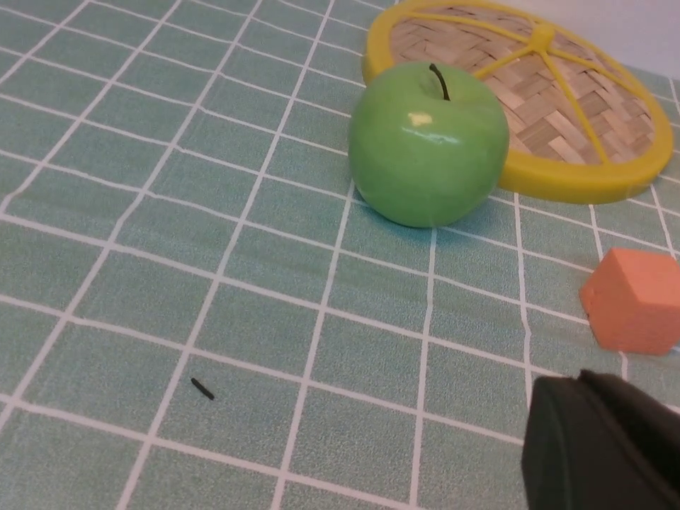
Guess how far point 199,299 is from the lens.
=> 11 in
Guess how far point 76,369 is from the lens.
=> 9 in
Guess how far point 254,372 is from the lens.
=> 10 in
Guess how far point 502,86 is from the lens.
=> 16 in
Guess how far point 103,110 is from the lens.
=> 14 in
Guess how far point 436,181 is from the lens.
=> 12 in
